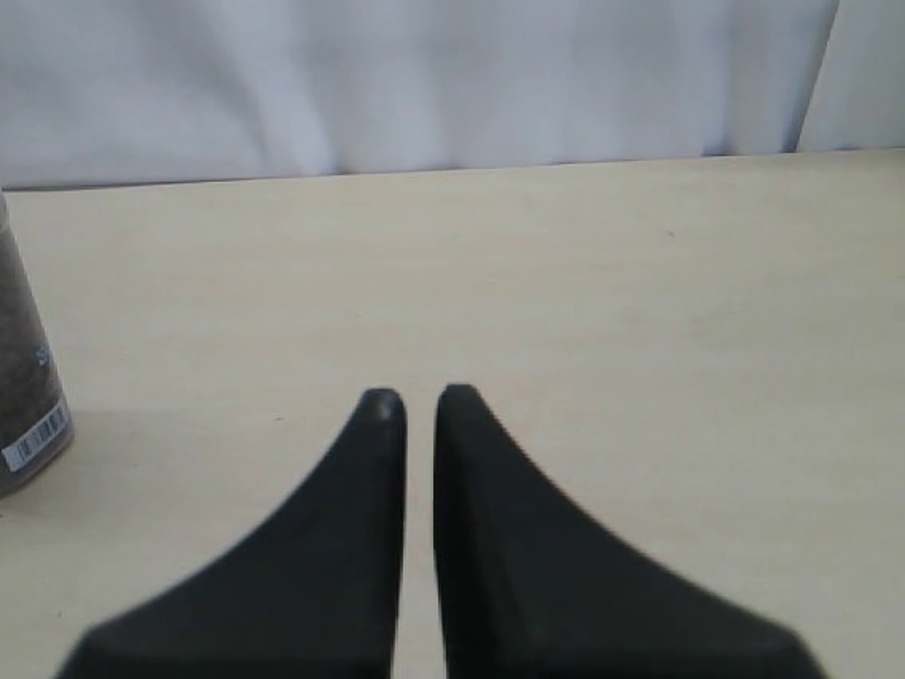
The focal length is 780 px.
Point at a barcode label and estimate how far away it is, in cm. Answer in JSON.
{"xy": [50, 427], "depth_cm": 40.6}
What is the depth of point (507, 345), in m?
0.465
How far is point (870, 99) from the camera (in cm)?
61.4
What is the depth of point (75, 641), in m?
0.325
